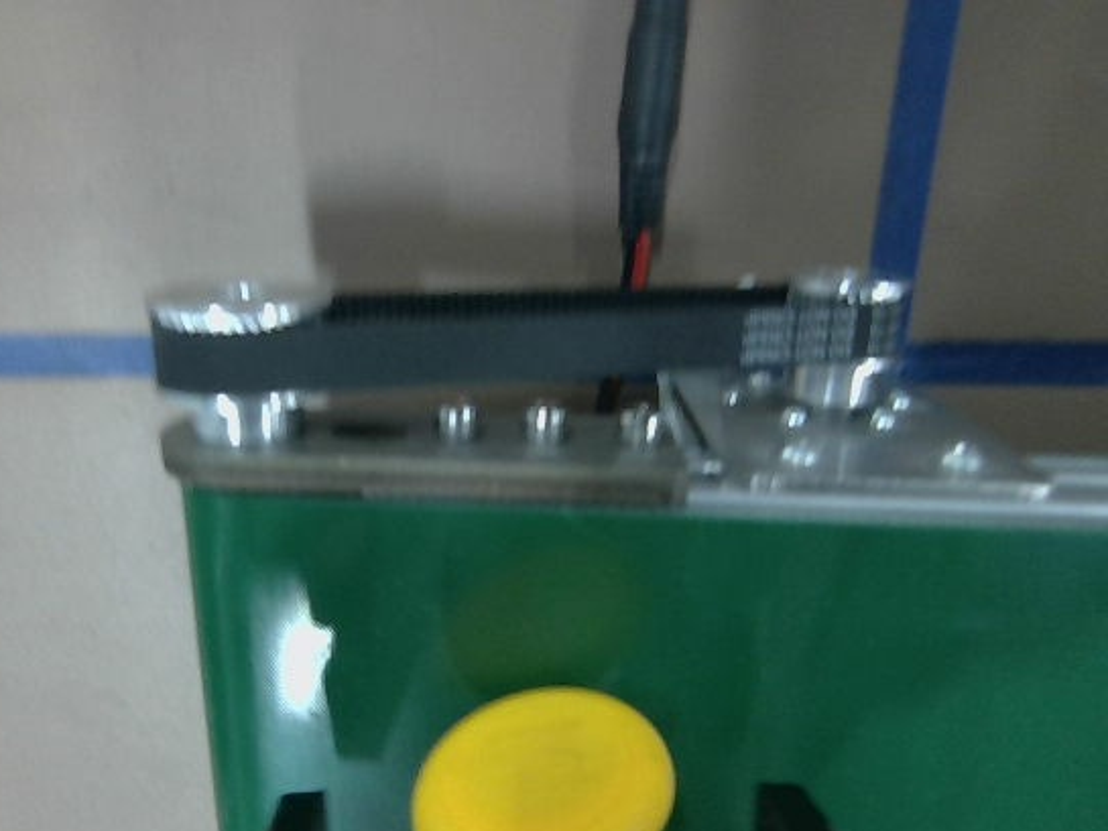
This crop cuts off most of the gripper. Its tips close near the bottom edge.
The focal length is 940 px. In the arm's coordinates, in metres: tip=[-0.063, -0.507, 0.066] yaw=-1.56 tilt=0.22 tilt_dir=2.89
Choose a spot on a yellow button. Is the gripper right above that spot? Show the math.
Yellow button: at (545, 791)
Spot straight below the gripper: (536, 829)
Gap right in the image ≈ 0.001 m
Gap up in the image ≈ 0.014 m
Image right, in the arm's axes = (cos(yaw), sin(yaw)) = (cos(-1.56), sin(-1.56)) = (0.011, -1.000)
Image up, in the arm's axes = (-sin(yaw), cos(yaw)) = (1.000, 0.011)
Move = gap right * image right + gap up * image up = 0.001 * (0.011, -1.000) + 0.014 * (1.000, 0.011) = (0.014, -0.001) m
Goal = tip + move = (-0.063, -0.507) + (0.014, -0.001) = (-0.049, -0.508) m
Length of the move = sqrt(0.014^2 + (-0.001)^2) = 0.014 m
Lined up (within 0.02 m)? 0.014 < 0.02, so yes
